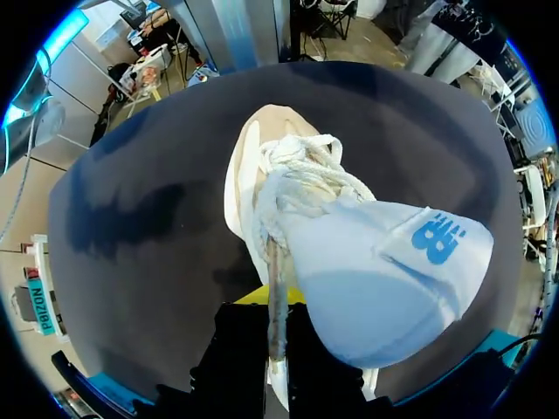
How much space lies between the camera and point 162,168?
22.4 centimetres

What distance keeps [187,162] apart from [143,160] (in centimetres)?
9.5

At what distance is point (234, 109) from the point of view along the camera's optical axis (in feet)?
0.744

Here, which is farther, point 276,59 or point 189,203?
point 276,59

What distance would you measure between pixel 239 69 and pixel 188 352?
0.741 metres

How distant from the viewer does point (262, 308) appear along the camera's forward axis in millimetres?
86

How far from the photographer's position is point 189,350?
190mm

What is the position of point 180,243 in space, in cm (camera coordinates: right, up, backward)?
(-12.3, -3.8, -20.9)

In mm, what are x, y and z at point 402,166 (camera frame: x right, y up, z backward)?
(166, 63, -200)

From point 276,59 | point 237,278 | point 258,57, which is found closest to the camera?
point 237,278

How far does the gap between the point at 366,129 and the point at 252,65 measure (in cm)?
49.8

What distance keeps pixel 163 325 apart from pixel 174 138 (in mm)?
279

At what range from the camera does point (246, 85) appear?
0.760ft

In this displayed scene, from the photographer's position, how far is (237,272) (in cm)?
19.9

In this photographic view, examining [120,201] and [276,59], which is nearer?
[120,201]

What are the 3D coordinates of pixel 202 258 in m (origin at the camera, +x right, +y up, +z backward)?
(-0.091, -0.054, -0.204)

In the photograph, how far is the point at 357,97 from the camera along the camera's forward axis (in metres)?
0.217

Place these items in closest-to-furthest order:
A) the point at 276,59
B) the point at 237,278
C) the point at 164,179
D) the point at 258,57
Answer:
the point at 237,278
the point at 164,179
the point at 258,57
the point at 276,59

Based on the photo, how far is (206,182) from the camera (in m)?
0.216

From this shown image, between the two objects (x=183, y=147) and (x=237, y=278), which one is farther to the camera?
(x=183, y=147)

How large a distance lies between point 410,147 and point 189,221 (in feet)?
1.044

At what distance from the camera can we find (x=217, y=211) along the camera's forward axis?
210 mm

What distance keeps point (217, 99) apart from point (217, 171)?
4.86 inches
